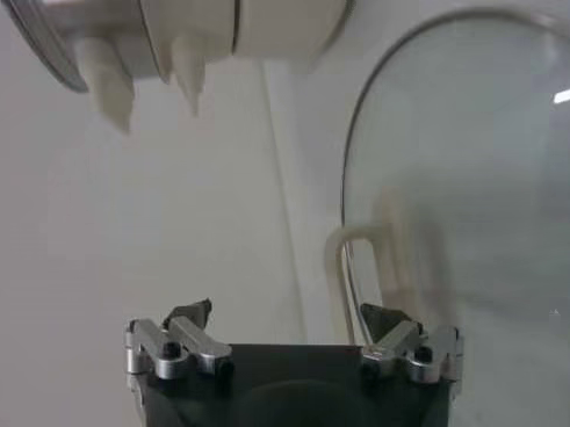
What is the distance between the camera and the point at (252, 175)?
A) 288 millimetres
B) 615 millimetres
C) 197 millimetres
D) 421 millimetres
B
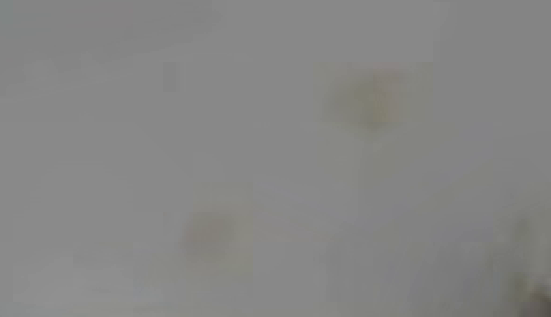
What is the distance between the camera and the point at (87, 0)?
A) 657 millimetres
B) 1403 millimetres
A
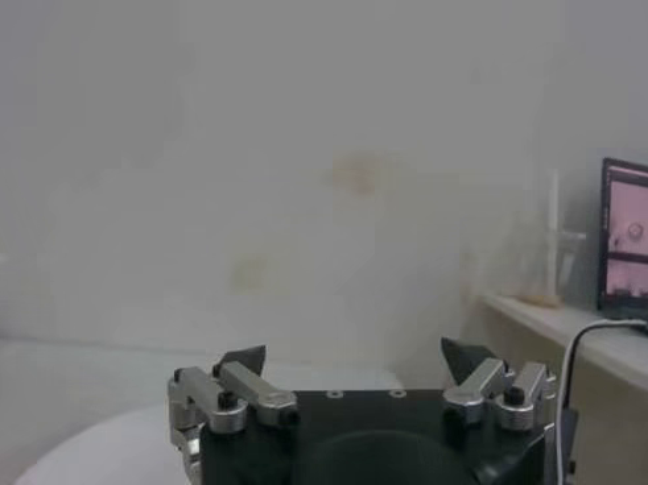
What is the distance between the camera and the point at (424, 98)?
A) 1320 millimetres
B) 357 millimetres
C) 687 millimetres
C
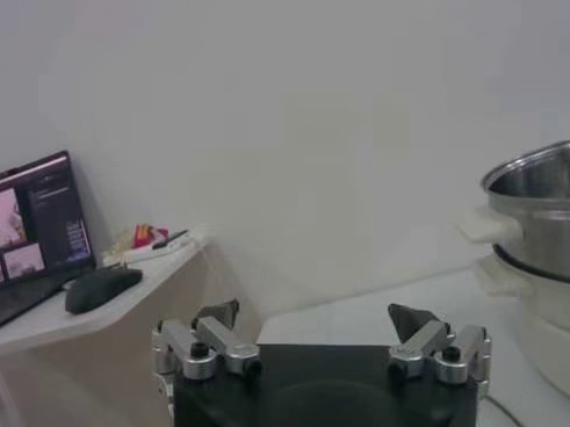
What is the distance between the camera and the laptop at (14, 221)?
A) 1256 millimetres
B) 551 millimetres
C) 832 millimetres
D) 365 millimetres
C
